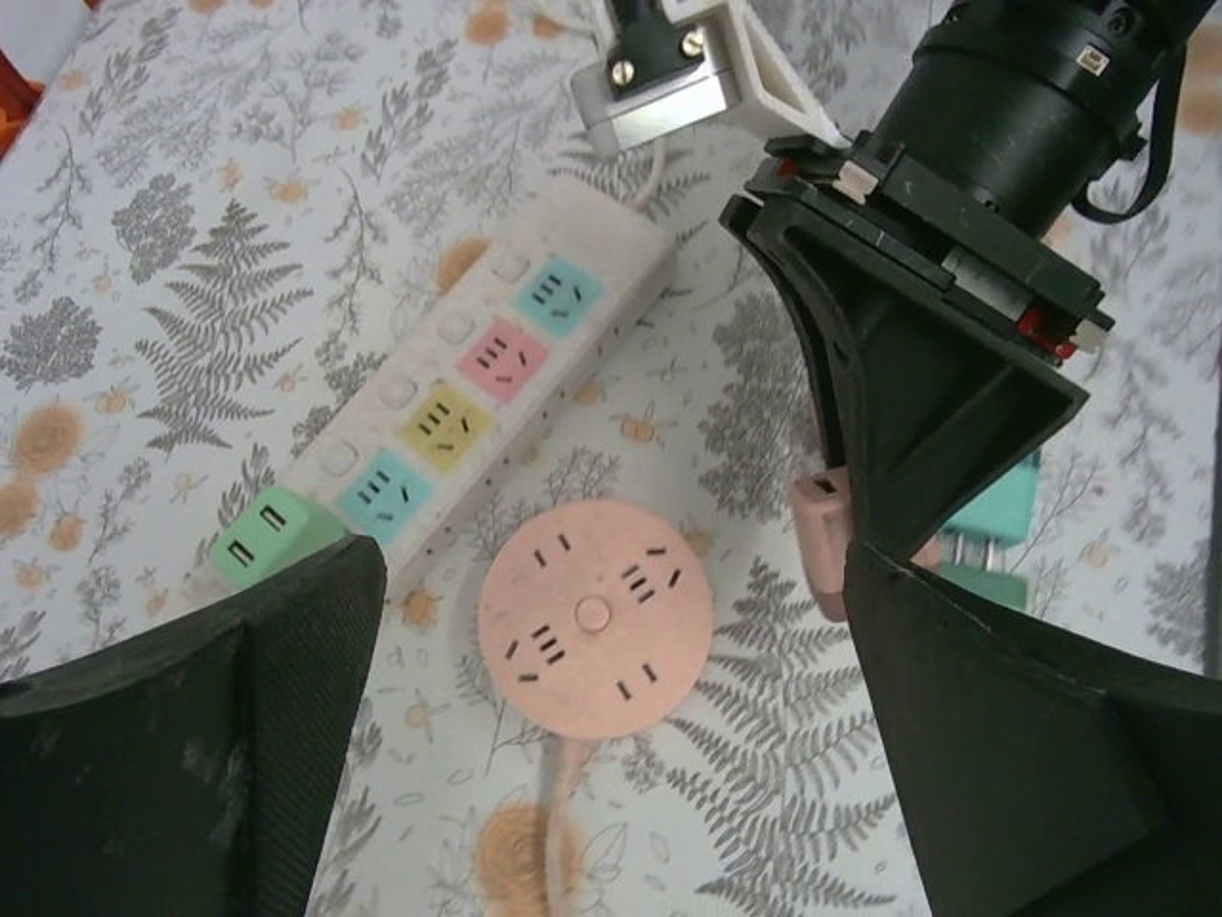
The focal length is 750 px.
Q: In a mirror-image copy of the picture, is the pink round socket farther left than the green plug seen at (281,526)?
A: Yes
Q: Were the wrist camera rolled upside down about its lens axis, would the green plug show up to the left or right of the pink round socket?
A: Right
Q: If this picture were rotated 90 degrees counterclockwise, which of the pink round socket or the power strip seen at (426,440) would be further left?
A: The power strip
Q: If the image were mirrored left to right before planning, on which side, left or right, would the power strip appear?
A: Right
